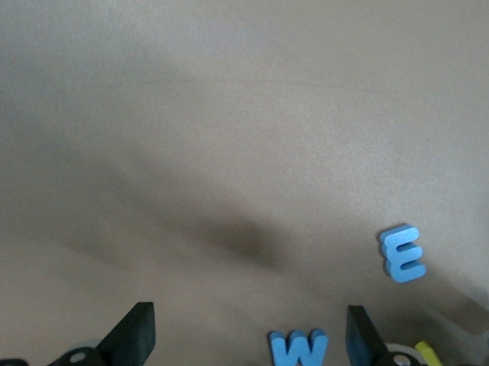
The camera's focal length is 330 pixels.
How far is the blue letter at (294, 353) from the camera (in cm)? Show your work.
Actual size: about 3.6 cm
Endpoints: (273, 355), (325, 351)
Size in pixels = sqrt((325 - 273)^2 + (355 - 351)^2) = 52 px
Distance from the camera = focal length * actual size / size in pixels = 330 * 3.6 / 52 = 22.8 cm
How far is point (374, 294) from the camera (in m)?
0.227
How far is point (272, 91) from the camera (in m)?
0.190
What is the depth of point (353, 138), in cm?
20.2
